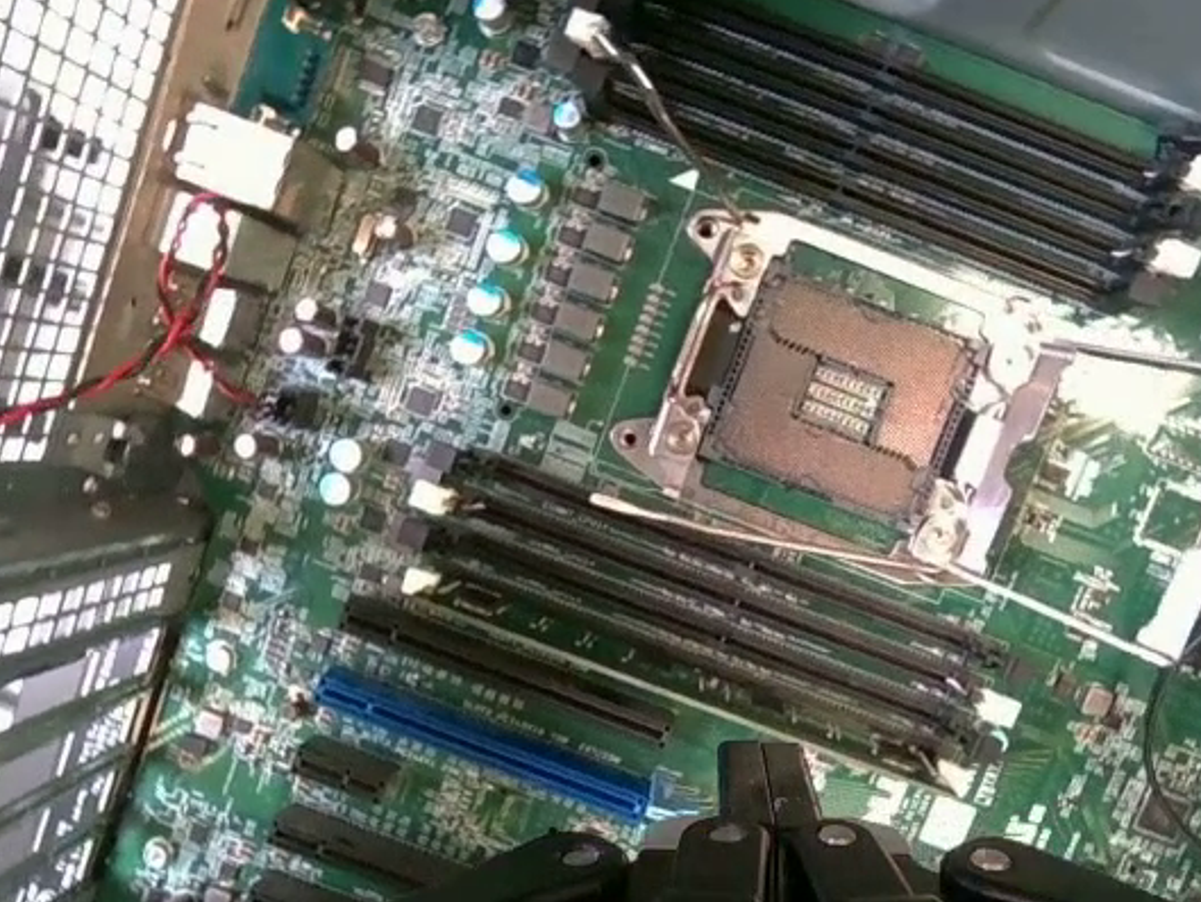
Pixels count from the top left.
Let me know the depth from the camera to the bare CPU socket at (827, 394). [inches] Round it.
9 inches.
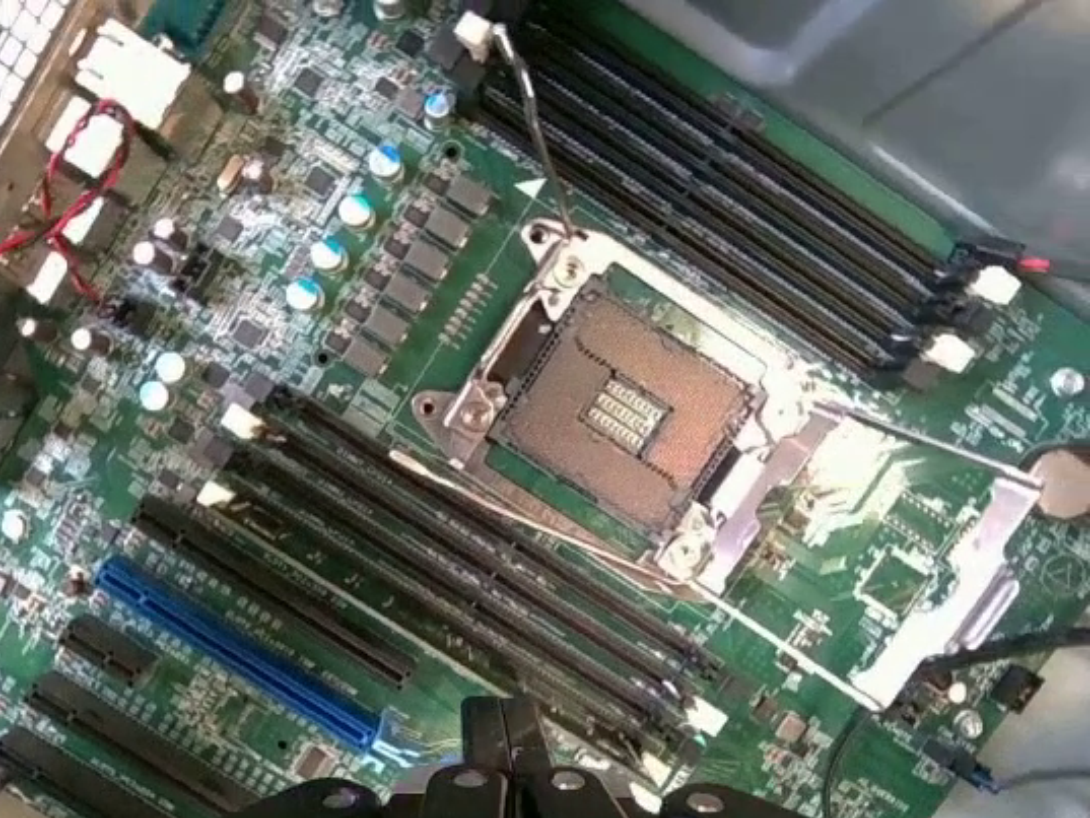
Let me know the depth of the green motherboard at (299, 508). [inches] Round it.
9 inches.
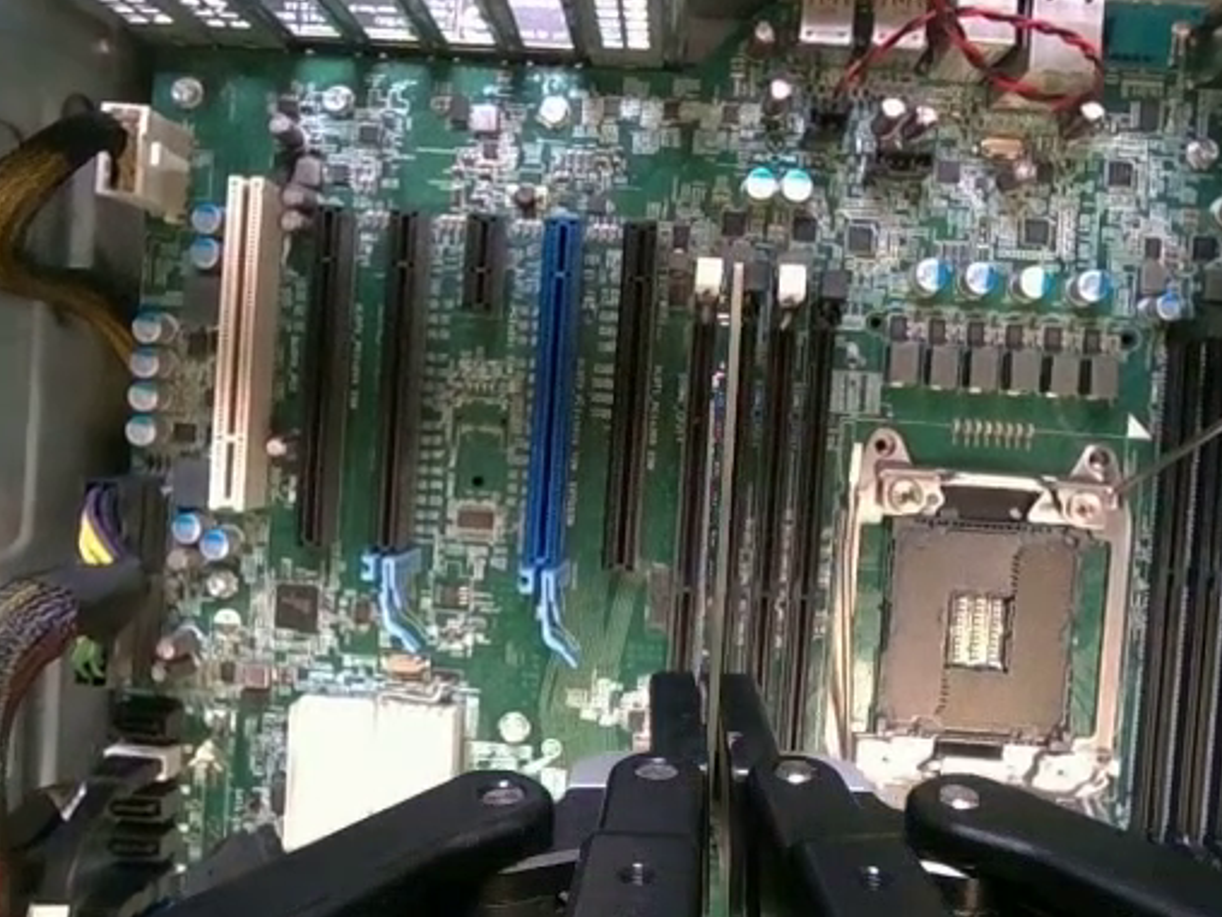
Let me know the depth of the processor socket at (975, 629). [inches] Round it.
10 inches.
